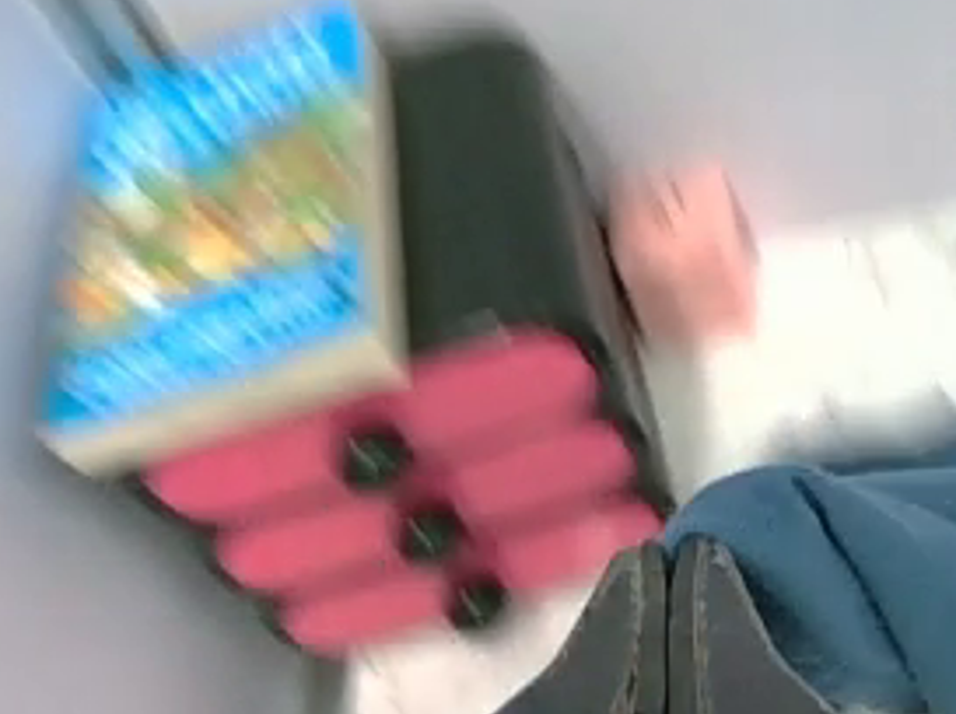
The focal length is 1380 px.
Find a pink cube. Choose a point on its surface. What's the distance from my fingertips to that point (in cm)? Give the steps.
Where the fingertips would meet: pixel (670, 570), depth ~ 14.9 cm
Pink cube: pixel (684, 250), depth ~ 68.4 cm
Forward = object depth - fingertip depth = 68.4 - 14.9 = 53.5 cm
Right of the fingertips ~ 0.1 cm
Down from the fingertips ~ -9.2 cm
Total distance = sqrt(forward**2 + right**2 + down**2) = sqrt(53.5**2 + 0.1**2 + (-9.2)**2) = 54.3 cm
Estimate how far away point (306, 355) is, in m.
0.485
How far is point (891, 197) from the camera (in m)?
0.734
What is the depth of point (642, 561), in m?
0.134
